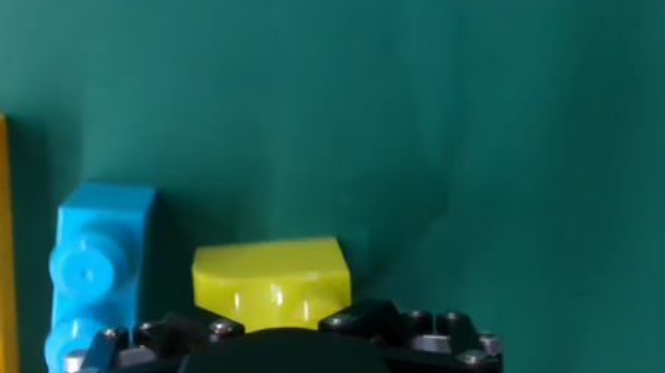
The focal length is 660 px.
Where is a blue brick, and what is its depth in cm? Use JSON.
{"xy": [95, 261], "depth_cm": 22.9}
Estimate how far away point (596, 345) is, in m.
0.315
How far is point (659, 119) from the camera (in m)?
0.295
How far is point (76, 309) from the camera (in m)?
0.242
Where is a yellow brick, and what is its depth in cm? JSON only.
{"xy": [274, 284], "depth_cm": 25.2}
